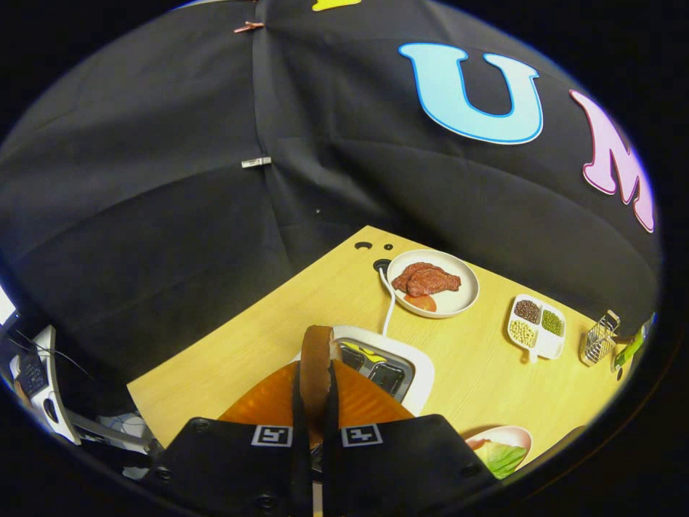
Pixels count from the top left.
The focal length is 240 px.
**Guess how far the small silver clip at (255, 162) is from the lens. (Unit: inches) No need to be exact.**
28 inches

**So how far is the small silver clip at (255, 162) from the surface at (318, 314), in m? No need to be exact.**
0.63 meters

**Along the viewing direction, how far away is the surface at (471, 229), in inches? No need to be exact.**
22 inches

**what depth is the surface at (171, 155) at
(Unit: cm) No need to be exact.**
48 centimeters

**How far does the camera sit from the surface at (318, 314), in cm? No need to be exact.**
43 centimeters

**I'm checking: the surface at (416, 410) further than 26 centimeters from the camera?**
no

